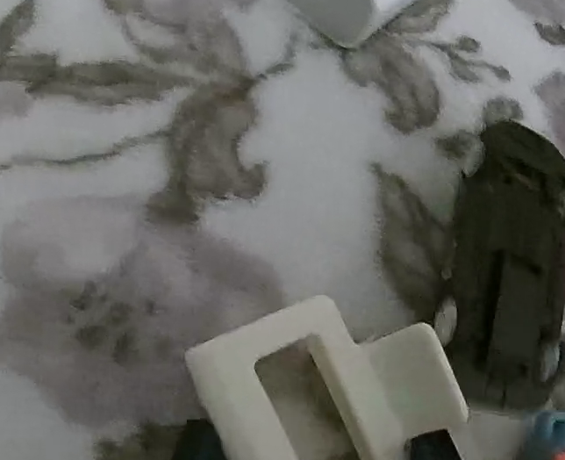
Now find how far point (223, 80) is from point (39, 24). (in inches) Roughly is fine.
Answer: roughly 2 in
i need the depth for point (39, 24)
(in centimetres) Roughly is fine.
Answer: roughly 14 cm
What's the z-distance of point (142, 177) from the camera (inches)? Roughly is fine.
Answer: roughly 5 in
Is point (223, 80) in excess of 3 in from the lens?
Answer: yes
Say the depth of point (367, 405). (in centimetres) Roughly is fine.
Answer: roughly 11 cm
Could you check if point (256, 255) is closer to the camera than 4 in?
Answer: no
